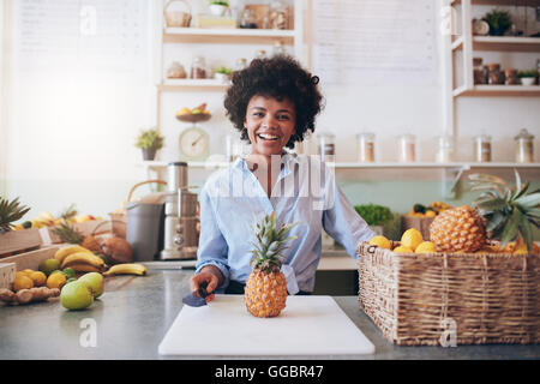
What's the grasp width for the banana at <127, 269>, in metres? Answer in a sentence.

Side to side, the width of the banana at <127, 269> is about 0.04 m.

What size is the pineapple at <268, 270> along its longest edge, in metres? Answer in a sentence.

The actual length of the pineapple at <268, 270> is close to 0.27 m.

Give me the longest visible dimension of the scale at <195, 137>. Give it in metres. Answer in a sentence.

At full length, the scale at <195, 137> measures close to 0.27 m.

